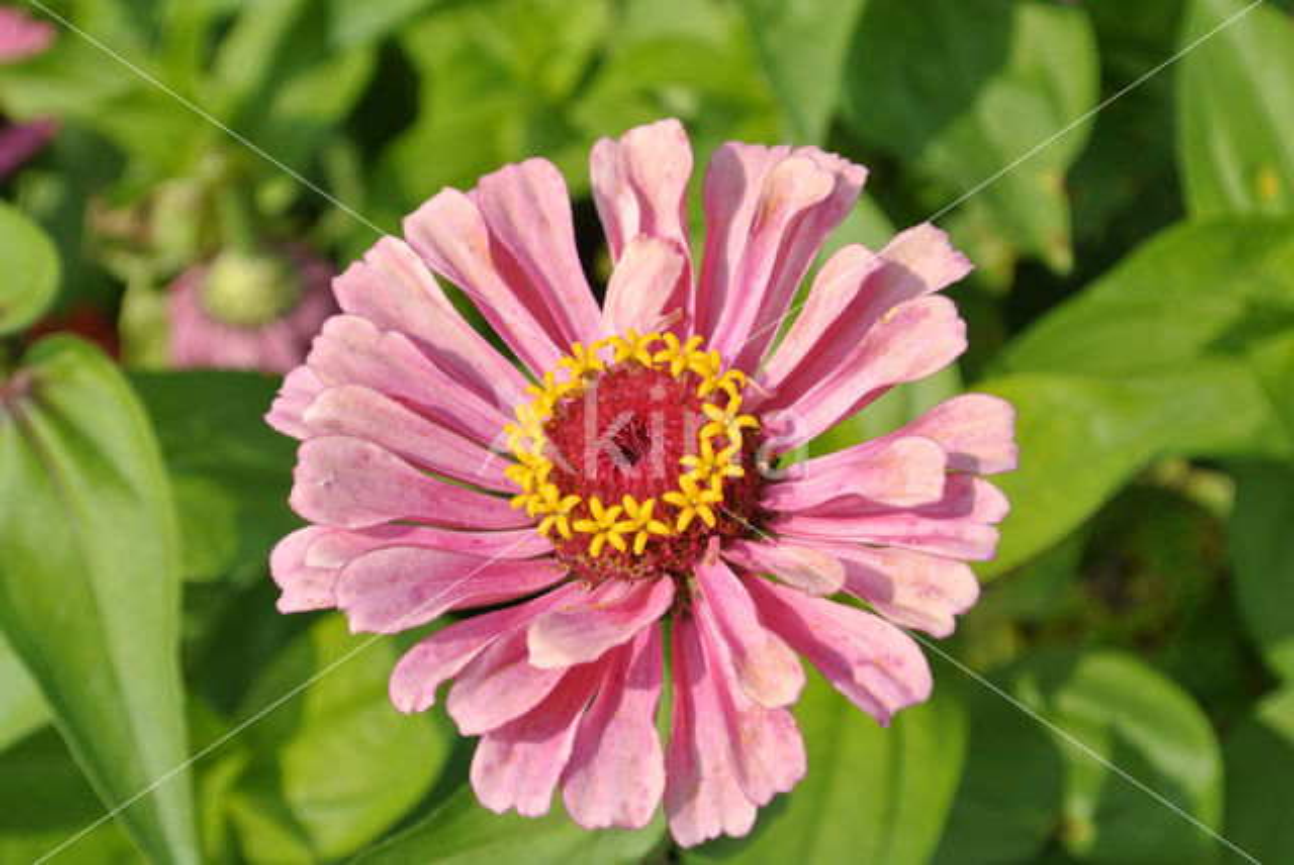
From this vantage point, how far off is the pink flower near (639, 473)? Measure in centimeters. 17 cm
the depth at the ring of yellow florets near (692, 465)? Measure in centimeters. 17 cm
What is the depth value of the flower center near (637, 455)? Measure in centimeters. 17 cm
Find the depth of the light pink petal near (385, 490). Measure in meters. 0.16 m
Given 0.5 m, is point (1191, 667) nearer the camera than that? yep
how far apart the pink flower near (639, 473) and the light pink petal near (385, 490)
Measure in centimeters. 2 cm
